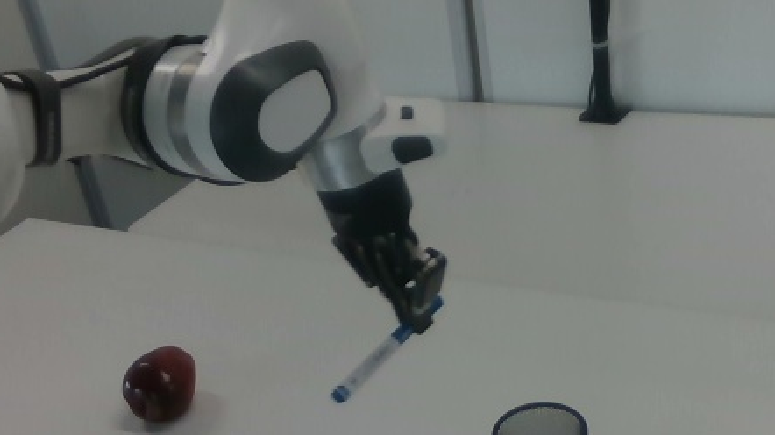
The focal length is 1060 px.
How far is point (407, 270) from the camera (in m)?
0.95
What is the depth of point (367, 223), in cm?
88.8
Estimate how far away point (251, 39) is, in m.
0.75
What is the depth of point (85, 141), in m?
0.77
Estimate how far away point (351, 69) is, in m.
0.81
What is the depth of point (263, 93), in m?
0.74
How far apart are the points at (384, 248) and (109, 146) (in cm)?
24.4
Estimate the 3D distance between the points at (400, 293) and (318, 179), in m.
0.14
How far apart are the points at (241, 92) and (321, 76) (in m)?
0.07
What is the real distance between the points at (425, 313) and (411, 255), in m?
0.08
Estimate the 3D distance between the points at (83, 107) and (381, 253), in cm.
27.2
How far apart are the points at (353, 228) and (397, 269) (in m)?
0.06
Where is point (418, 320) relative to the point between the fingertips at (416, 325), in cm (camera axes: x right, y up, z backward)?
0.2, 0.5, 2.5
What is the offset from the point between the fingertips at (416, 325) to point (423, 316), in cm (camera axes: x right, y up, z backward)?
0.7, 0.8, 2.7
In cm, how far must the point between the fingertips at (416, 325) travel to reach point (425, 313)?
3.1
